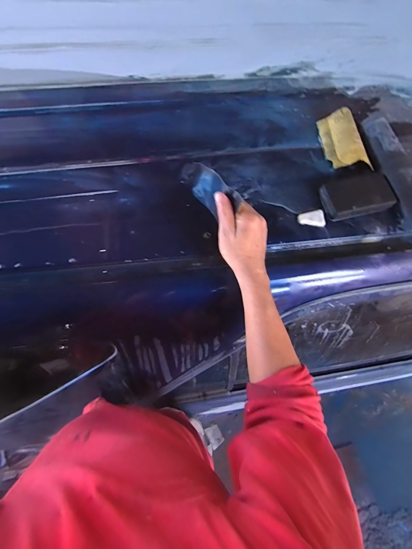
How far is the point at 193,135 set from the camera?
56.9cm

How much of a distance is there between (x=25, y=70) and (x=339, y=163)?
0.78m

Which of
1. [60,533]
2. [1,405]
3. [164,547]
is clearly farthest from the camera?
[1,405]

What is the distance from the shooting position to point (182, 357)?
542mm

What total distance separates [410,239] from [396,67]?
1.827ft

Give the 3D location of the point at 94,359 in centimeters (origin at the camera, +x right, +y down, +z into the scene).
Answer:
(-24.3, 18.5, 56.7)

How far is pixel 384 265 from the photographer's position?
19.79 inches

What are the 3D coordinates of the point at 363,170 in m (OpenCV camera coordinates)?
(0.326, -0.216, 0.539)

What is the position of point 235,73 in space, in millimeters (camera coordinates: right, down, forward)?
(75, -514, 665)

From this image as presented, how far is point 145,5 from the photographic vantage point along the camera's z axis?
0.78 meters

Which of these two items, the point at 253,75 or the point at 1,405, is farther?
the point at 1,405

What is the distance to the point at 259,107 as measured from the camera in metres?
0.61

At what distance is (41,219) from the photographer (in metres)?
0.47

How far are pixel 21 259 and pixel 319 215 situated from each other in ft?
1.80

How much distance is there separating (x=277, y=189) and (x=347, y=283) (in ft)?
0.76

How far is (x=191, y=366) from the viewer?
1.875 ft

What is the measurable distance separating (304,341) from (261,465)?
0.43 m

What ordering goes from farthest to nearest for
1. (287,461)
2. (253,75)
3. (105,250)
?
(253,75) > (105,250) > (287,461)

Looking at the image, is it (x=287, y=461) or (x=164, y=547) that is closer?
(x=164, y=547)

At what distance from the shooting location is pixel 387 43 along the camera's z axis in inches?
30.87

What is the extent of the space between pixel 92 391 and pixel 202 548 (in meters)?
0.49

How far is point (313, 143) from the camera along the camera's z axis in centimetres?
58.6

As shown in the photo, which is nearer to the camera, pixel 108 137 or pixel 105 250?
pixel 105 250
